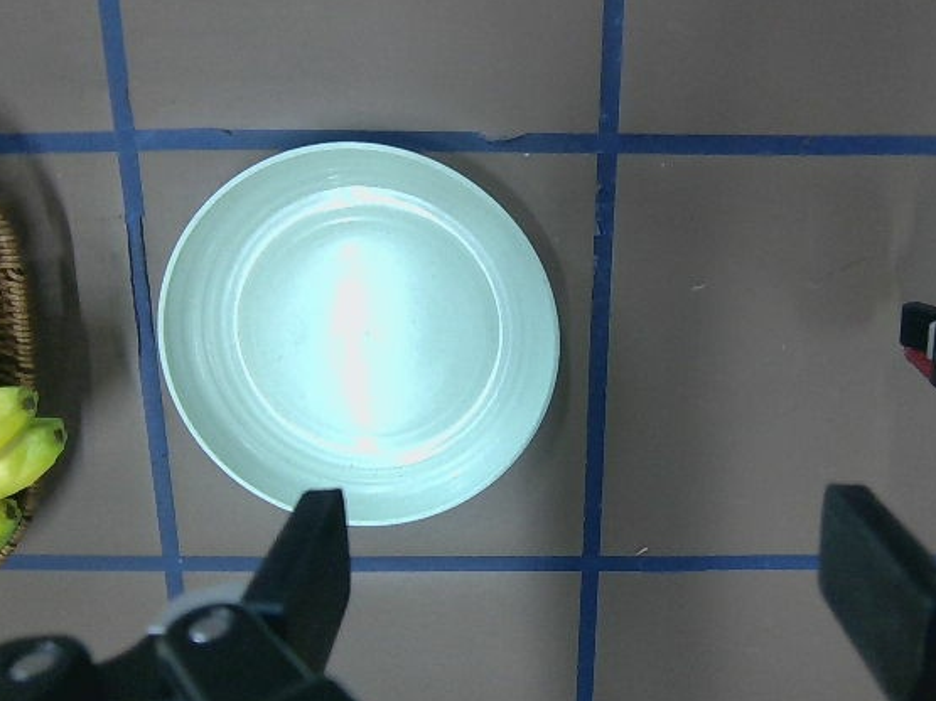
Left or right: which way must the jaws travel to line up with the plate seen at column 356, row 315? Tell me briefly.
I'd say left.
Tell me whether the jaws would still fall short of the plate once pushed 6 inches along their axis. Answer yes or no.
yes
